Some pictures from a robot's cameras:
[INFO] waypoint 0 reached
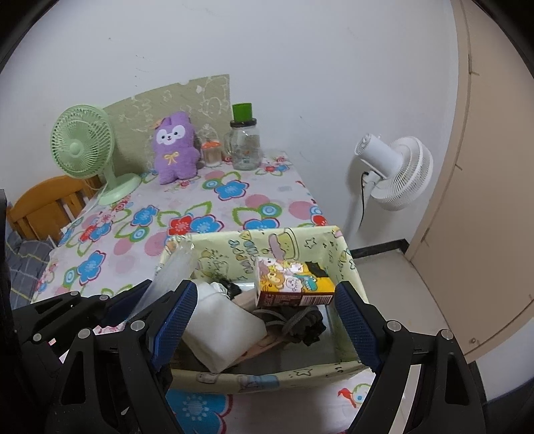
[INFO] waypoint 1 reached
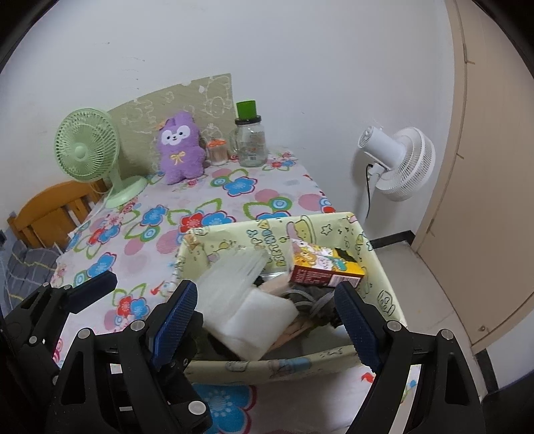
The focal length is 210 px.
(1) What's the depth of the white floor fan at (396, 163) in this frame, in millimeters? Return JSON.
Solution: {"answer_mm": 566}
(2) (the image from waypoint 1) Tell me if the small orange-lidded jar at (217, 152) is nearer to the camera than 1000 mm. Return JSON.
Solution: {"answer": true}
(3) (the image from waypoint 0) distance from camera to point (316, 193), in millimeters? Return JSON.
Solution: {"answer_mm": 827}
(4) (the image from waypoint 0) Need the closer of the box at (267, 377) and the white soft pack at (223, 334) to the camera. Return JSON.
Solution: {"answer": "box"}
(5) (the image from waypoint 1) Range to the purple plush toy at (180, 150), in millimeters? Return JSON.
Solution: {"answer_mm": 516}
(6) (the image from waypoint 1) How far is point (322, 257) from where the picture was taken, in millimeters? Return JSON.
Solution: {"answer_mm": 189}
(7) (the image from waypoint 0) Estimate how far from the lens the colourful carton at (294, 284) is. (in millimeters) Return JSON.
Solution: {"answer_mm": 173}
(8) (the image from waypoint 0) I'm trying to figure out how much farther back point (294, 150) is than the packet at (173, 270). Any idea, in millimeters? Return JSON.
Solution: {"answer_mm": 540}
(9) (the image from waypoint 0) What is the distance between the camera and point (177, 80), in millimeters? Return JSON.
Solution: {"answer_mm": 471}
